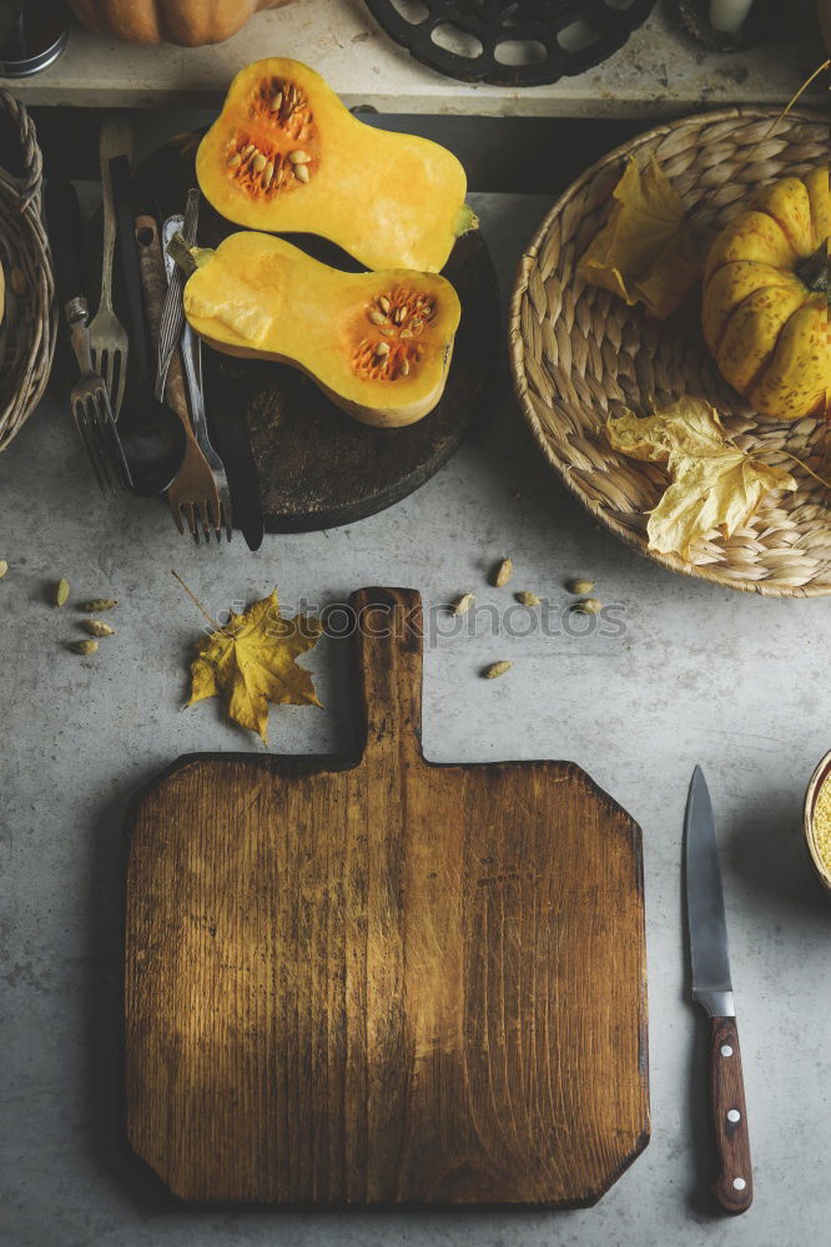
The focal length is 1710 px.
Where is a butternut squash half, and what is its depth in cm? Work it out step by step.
Pixel: (331, 172)
Endpoints: (216, 122), (466, 232)
Apparent size = √((466 - 216)² + (232 - 122)²) = 273 px
Physical size ≈ 15.3 cm
Distance from the camera = focal length · physical size / apparent size = 1710 · 15.3 / 273 = 95.8 cm
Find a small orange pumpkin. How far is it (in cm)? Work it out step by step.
Pixel: (775, 298)
Endpoints: (770, 415), (782, 178)
Apparent size = √((782 - 770)² + (415 - 178)²) = 237 px
Physical size ≈ 13.3 cm
Distance from the camera = focal length · physical size / apparent size = 1710 · 13.3 / 237 = 96.0 cm
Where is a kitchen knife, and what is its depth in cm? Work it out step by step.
Pixel: (718, 999)
Endpoints: (695, 771), (736, 1208)
Apparent size = √((736 - 695)² + (1208 - 771)²) = 439 px
Physical size ≈ 26.1 cm
Distance from the camera = focal length · physical size / apparent size = 1710 · 26.1 / 439 = 101.7 cm
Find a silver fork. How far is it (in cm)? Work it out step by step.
Pixel: (197, 385)
Endpoints: (167, 218), (227, 538)
Apparent size = √((227 - 167)² + (538 - 218)²) = 326 px
Physical size ≈ 19.1 cm
Distance from the camera = focal length · physical size / apparent size = 1710 · 19.1 / 326 = 100.2 cm
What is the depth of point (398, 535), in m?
1.06
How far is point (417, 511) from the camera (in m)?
1.07
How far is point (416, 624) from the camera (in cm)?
103.1
